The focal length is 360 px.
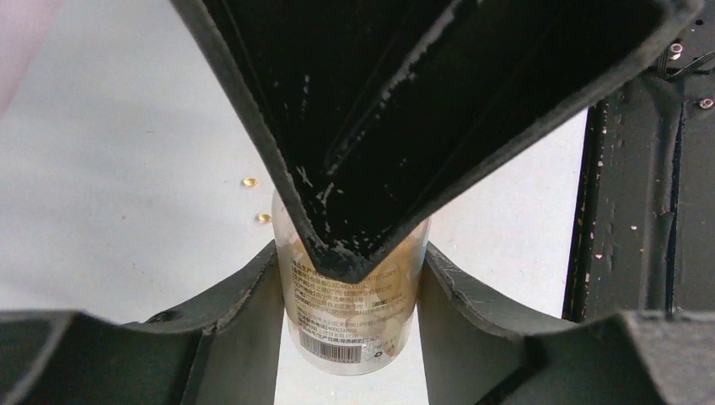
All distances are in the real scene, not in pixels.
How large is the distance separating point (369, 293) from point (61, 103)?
56.5 cm

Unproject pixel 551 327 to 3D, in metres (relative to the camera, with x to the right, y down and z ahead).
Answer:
(0.017, 0.011, 0.033)

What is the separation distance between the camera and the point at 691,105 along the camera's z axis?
0.317 meters

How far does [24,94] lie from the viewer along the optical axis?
49.2cm

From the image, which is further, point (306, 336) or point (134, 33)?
point (134, 33)

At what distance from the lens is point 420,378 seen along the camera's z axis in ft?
0.190

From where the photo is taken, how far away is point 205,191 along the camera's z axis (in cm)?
39.3

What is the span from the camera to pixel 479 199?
33.6 centimetres

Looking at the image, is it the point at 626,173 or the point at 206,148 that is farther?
the point at 206,148

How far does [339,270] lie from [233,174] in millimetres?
336

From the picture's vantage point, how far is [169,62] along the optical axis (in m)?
0.454

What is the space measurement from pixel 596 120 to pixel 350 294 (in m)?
0.338

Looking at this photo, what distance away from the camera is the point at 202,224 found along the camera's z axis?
0.383 m

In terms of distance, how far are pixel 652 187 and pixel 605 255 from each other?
0.236 ft

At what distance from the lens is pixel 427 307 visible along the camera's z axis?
80 millimetres

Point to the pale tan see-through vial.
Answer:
(352, 325)

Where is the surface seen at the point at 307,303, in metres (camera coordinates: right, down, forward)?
(-0.013, 0.024, 0.087)

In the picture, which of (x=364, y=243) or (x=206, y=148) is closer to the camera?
(x=364, y=243)
